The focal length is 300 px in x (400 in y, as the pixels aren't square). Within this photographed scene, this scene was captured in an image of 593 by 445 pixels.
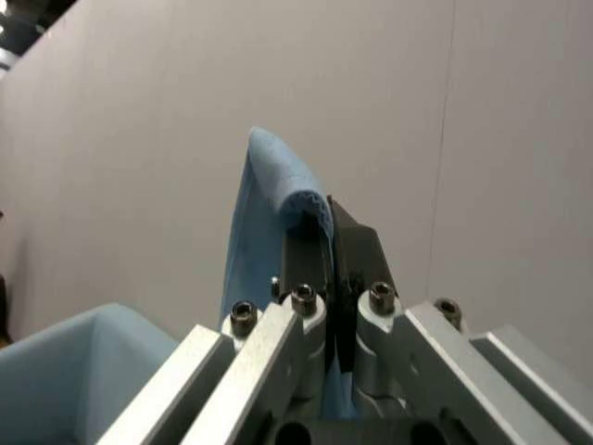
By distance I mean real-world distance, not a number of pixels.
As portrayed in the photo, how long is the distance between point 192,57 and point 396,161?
0.829 meters

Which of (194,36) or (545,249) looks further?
(194,36)

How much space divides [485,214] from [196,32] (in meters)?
1.040

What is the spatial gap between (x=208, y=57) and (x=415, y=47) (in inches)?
27.77

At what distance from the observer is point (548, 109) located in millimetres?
497

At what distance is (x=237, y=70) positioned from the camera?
957 mm

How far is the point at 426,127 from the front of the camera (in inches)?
24.20

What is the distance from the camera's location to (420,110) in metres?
0.626

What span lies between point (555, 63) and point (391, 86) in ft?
0.923

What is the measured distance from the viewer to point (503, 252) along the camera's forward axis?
498 mm

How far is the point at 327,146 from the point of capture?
29.37 inches

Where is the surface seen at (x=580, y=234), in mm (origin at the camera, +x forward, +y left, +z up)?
(451, -436, -11)

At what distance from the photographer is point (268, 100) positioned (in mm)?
874

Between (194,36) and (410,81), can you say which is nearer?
(410,81)

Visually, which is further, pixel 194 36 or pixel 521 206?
pixel 194 36

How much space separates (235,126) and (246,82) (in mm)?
108

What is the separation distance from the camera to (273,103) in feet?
2.828

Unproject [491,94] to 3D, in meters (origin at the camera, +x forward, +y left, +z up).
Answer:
(0.552, -0.368, 0.182)

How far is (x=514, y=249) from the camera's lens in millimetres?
490

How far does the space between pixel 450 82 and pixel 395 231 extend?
249 millimetres

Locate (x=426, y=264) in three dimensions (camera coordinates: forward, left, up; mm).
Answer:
(567, -252, -57)

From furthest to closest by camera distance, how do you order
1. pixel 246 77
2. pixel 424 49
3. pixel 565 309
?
pixel 246 77 > pixel 424 49 > pixel 565 309

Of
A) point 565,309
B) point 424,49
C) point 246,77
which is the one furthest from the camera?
point 246,77
